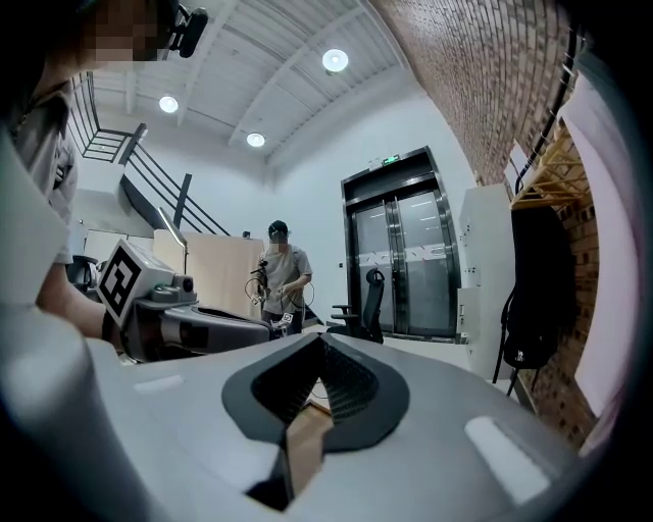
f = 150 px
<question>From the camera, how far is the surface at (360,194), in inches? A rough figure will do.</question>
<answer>119 inches</answer>
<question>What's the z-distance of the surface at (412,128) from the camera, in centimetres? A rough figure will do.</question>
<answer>219 centimetres</answer>
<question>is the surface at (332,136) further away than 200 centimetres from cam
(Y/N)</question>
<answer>Y</answer>
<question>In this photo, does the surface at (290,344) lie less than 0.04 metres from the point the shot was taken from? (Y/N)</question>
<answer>N</answer>
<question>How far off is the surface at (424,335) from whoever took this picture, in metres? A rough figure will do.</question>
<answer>2.07 metres</answer>
